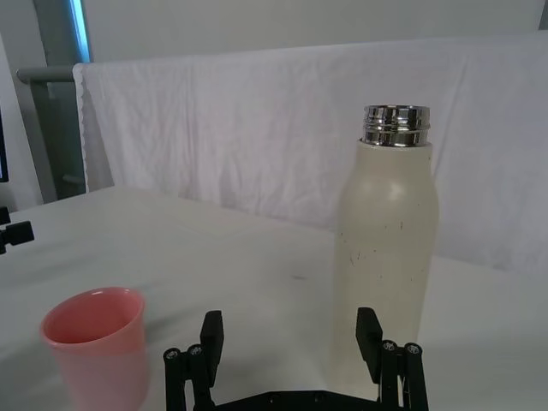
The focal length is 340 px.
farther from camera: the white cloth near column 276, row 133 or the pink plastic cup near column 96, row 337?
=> The white cloth is the farther one.
